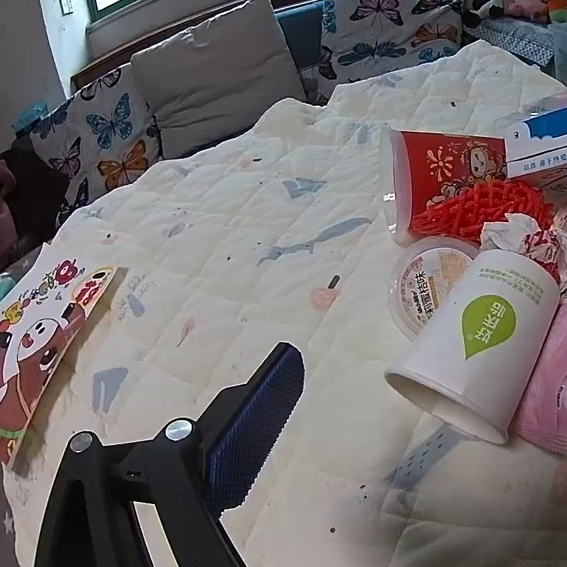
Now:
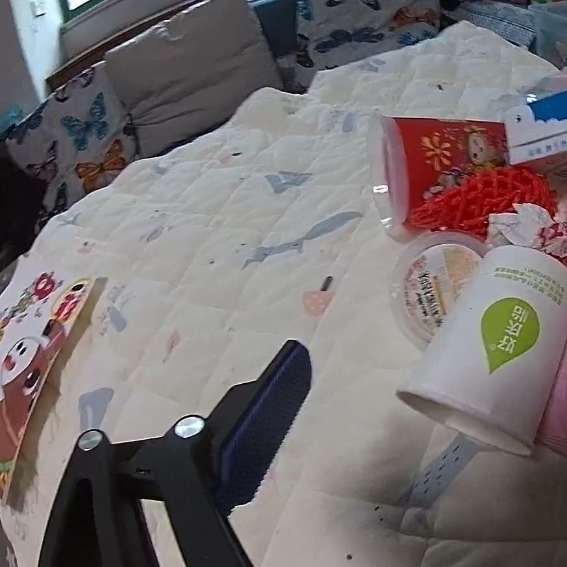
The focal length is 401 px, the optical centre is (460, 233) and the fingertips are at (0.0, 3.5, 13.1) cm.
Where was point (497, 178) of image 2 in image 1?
[493, 189]
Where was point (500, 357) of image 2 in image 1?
[476, 346]
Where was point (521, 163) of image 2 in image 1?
[517, 176]
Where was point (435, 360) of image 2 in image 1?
[419, 346]
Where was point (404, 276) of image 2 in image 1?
[402, 274]
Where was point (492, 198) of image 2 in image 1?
[487, 208]
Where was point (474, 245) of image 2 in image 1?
[468, 250]
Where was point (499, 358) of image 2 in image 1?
[475, 347]
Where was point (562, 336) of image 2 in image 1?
[541, 335]
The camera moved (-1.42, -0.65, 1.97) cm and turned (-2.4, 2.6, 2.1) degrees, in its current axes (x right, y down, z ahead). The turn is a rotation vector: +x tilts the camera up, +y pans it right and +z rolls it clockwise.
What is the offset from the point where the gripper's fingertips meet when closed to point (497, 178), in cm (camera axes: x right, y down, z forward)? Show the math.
Match in image 1: (493, 189)
Lens distortion: small
With the camera's turn undone = (493, 189) rotated by (2.4, -2.6, -2.1) degrees = (473, 171)
Parallax in x = 473 − 497 = -24 px
Pixels from centre = 473 − 460 = 13 px
Depth = (focal length × move right − pixels from centre × move ahead) ÷ parallax = (401 × (-1.42) − 13 × 1.97) ÷ (-24) = (-569.42 − 25.61) ÷ (-24) = -595.03 ÷ (-24) = 24.8 cm
Right of the camera = (x − centre x) × depth ÷ focal length = (497 − 460) × 24.8 ÷ 401 = 2.3 cm
Down from the camera = (y − centre y) × depth ÷ focal length = (178 − 233) × 24.8 ÷ 401 = -3.4 cm
From the fingertips = (right, down, depth) − fingertips = (2.3, -3.4, 24.8) − (0.0, 3.5, 13.1) = (2.3, -6.9, 11.7) cm
Would closing now pinch that exact spot? no
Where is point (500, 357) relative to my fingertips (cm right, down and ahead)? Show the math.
Match in image 1: (476, 346)
Lens distortion: small
With the camera's turn undone = (476, 346) rotated by (2.4, -2.6, -2.1) degrees = (461, 328)
Parallax in x = 461 − 500 = -39 px
Pixels from centre = 461 − 460 = 1 px
Depth = (focal length × move right − pixels from centre × move ahead) ÷ parallax = (401 × (-1.42) − 1 × 1.97) ÷ (-39) = (-569.42 − 1.97) ÷ (-39) = -571.39 ÷ (-39) = 14.7 cm
Right of the camera ≈ 1.5 cm
Down from the camera ≈ 4.7 cm
From the fingertips = (right, down, depth) − fingertips = (1.5, 4.7, 14.7) − (0.0, 3.5, 13.1) = (1.5, 1.2, 1.6) cm
Would closing now pinch that exact spot? maybe
